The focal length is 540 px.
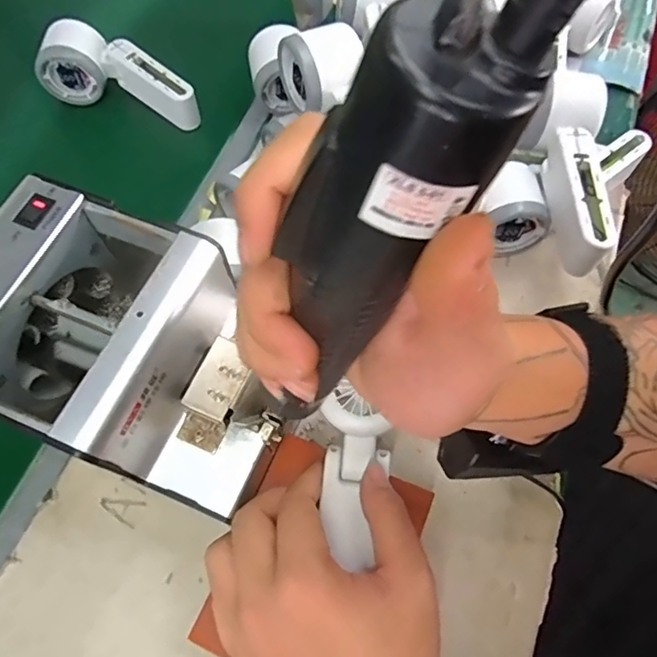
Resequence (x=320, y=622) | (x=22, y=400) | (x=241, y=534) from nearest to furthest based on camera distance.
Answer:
(x=320, y=622), (x=241, y=534), (x=22, y=400)

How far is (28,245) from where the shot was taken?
0.951 ft

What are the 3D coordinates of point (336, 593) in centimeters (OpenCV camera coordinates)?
(0.4, 12.3, 24.8)

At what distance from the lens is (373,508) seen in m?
0.28

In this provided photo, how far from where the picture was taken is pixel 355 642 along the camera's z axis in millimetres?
239

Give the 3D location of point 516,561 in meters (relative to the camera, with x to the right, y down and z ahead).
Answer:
(0.121, 0.150, 0.342)

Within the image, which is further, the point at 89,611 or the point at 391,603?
the point at 89,611

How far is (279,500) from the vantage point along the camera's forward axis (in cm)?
30.1

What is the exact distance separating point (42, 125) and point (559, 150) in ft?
2.33

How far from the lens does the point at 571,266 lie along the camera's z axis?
373 mm

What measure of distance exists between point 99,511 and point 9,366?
0.12 m

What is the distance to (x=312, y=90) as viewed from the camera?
0.41 meters

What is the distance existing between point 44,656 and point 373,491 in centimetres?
22.5

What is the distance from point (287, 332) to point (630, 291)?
130.9cm

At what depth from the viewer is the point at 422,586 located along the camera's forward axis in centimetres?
26.0

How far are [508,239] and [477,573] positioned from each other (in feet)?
0.82

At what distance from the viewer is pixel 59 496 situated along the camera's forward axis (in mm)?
365

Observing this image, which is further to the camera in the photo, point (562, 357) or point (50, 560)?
point (50, 560)

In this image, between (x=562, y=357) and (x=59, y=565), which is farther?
(x=59, y=565)

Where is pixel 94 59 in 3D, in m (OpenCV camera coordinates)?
(-0.229, -0.263, 0.533)

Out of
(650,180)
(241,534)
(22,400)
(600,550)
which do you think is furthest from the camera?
(650,180)

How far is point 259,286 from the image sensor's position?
0.17 meters

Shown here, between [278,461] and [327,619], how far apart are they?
4.60 inches
